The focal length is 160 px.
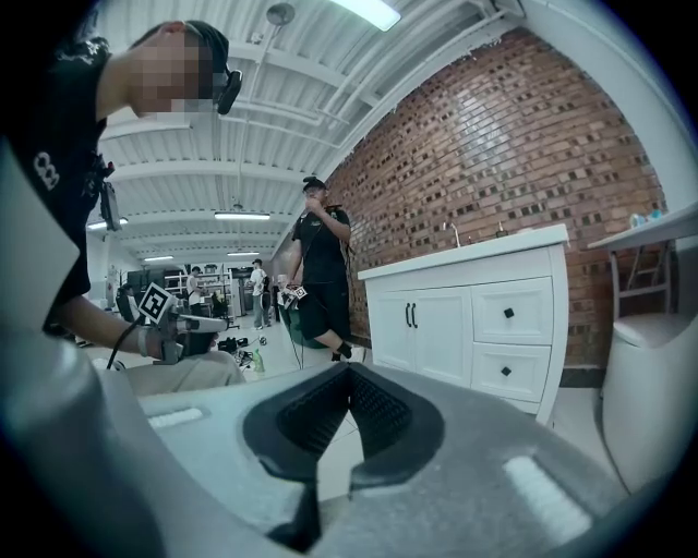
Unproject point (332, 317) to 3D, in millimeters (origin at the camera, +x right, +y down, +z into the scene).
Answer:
(-135, 290, 1214)

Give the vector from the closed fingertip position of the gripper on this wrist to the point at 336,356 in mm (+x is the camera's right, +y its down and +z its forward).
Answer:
(-110, 617, 1231)

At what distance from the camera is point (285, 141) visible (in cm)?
189.6

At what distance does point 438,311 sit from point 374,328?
0.464 metres

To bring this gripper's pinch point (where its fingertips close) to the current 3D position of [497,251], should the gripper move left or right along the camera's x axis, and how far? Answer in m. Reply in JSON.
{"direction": "right", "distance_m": 0.498}

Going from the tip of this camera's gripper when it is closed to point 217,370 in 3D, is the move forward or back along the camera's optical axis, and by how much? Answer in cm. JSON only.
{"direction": "forward", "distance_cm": 16.2}

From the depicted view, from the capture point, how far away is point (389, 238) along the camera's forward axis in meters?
1.480

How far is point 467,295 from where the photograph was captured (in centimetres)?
56.1

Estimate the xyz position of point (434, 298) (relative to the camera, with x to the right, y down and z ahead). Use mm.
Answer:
(376, 84, 683)

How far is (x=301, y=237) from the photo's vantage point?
1.265 m

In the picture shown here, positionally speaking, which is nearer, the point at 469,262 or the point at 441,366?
the point at 469,262

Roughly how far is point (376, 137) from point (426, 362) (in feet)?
6.944

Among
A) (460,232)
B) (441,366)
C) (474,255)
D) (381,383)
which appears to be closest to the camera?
(381,383)

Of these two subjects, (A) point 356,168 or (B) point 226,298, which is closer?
(A) point 356,168

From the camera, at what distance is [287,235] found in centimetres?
404.6

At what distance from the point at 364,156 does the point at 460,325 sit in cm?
196.2

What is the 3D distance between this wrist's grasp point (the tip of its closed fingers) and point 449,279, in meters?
0.664

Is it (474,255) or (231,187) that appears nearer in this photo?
(474,255)

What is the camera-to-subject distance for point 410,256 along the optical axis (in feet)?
4.309

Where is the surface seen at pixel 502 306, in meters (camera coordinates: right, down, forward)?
(0.534, 0.097, 0.453)

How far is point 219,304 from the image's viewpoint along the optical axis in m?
3.959

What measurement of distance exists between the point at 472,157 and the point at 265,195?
3582 millimetres

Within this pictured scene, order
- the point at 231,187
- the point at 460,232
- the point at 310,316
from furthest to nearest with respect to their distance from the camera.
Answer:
the point at 231,187 > the point at 310,316 > the point at 460,232

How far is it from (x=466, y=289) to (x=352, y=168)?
1970 millimetres

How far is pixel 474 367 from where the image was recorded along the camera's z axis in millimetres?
522

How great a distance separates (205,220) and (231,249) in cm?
125.2

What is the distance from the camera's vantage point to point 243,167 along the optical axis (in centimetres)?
206.7
